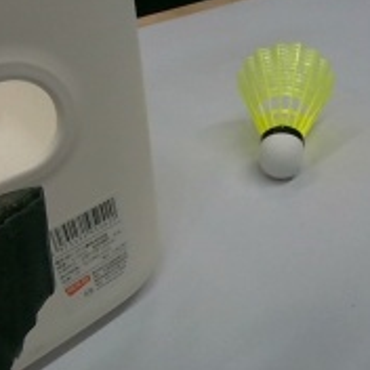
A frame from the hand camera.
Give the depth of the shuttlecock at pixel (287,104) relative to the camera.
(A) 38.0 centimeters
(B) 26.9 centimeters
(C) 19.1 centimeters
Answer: B
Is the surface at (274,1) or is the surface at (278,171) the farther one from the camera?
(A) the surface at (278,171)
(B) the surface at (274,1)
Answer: B
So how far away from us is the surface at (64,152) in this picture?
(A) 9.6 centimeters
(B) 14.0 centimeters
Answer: B
